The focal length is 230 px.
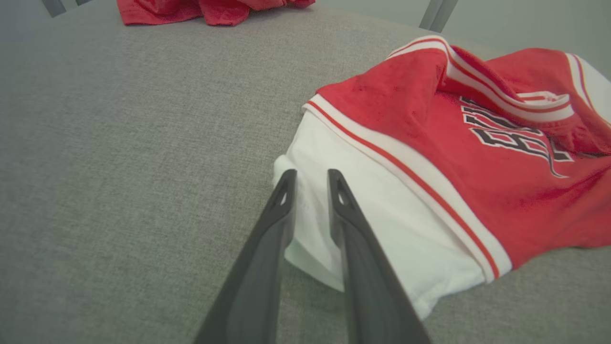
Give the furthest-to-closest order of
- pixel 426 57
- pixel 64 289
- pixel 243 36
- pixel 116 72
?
1. pixel 243 36
2. pixel 116 72
3. pixel 426 57
4. pixel 64 289

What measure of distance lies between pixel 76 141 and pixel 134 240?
0.08m

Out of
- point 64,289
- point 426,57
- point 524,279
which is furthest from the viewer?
point 426,57

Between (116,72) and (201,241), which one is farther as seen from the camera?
(116,72)

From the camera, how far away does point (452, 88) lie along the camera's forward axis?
19.7cm

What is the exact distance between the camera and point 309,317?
11.2 centimetres

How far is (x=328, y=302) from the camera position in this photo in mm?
115

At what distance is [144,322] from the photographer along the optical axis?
10.3 cm

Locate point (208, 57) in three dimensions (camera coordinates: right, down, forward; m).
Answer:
(-0.087, -0.097, 0.209)

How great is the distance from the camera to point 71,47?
20.4 centimetres

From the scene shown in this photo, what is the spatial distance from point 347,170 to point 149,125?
0.14m

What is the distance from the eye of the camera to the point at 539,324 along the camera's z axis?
117 millimetres

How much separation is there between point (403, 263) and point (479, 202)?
6.3cm

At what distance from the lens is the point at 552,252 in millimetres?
138

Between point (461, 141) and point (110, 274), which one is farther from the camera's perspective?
point (461, 141)

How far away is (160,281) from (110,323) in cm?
2.6

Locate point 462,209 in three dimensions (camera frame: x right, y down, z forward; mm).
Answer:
(84, 23, 123)

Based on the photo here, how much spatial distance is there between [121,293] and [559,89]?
1.114 feet

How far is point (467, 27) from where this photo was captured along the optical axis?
62.5 cm

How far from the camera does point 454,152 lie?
155 mm

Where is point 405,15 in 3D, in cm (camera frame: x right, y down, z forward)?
(27.2, -40.5, 62.0)

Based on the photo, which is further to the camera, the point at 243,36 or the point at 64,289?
the point at 243,36

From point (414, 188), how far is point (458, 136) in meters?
0.07
